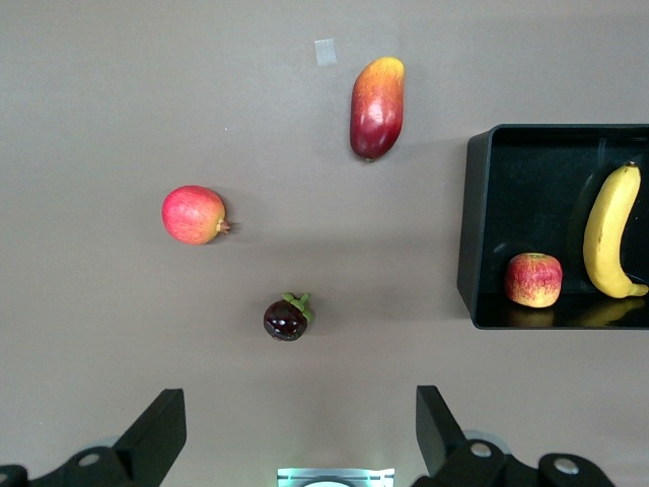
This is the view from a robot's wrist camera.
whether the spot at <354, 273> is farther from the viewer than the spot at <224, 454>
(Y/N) N
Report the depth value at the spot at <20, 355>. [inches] 24.2
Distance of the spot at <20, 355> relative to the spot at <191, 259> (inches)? 12.9
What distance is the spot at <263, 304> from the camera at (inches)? 22.9
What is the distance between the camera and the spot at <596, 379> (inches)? 23.7
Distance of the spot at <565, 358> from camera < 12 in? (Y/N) N
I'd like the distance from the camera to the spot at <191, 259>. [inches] 22.4
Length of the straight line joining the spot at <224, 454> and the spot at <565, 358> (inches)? 22.3
